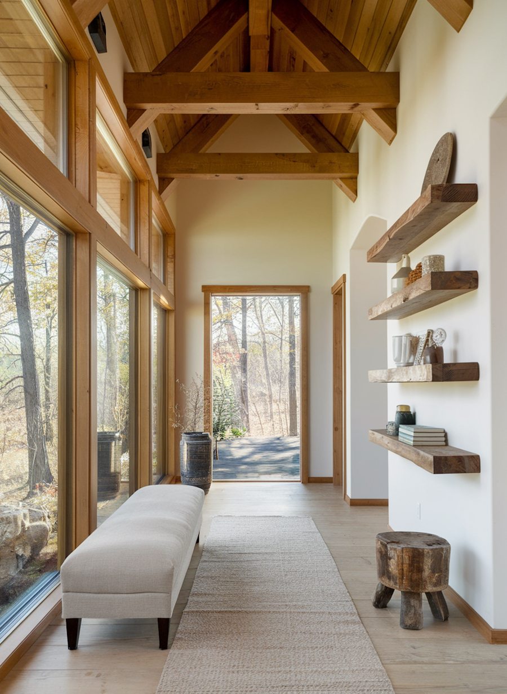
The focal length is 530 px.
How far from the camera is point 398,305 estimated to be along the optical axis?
3182 mm

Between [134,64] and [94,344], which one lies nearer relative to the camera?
[94,344]

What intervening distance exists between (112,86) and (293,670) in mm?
3490

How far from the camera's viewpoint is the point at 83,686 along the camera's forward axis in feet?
6.88

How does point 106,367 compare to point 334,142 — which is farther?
point 334,142

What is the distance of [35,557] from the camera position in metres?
2.50

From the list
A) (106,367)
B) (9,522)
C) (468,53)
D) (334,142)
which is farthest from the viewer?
(334,142)

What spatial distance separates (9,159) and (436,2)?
214 cm

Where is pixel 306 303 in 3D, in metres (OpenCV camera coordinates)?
(0.65, -0.53, 6.54)

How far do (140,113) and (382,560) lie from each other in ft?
11.1

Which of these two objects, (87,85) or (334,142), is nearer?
(87,85)

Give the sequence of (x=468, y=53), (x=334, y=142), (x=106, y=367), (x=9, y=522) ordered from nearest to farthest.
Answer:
1. (x=9, y=522)
2. (x=468, y=53)
3. (x=106, y=367)
4. (x=334, y=142)

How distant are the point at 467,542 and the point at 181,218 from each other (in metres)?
5.10

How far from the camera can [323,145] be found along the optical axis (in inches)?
227

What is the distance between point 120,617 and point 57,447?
0.92 meters

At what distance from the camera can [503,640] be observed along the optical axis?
7.99 ft

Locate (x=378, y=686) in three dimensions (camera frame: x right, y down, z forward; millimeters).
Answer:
(488, 1323, 2076)

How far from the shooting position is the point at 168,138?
5.40 m

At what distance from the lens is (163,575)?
7.59ft

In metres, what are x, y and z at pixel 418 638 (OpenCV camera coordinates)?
(0.77, 1.36, 2.49)

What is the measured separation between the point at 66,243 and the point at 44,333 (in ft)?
1.93

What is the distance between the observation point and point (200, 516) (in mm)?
3611

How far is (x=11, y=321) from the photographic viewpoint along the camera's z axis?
222 cm
